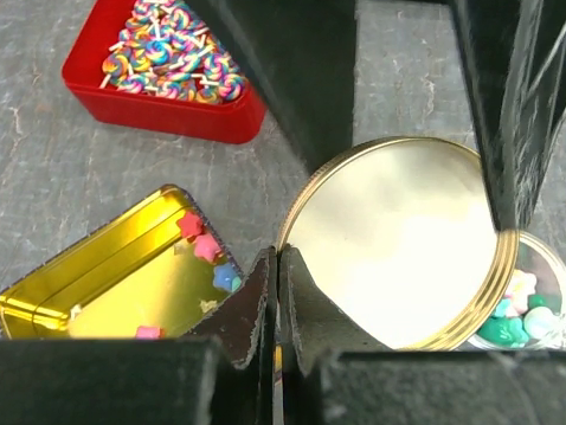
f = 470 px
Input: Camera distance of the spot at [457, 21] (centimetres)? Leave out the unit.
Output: 9.2
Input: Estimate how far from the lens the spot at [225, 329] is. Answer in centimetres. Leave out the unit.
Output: 8.3
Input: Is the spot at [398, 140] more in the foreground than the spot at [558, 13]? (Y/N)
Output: N
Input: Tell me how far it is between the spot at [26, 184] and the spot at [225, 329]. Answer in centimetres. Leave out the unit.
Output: 44.2
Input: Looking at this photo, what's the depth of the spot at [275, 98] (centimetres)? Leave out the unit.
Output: 14.1
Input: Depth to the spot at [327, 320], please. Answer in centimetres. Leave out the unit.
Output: 8.8
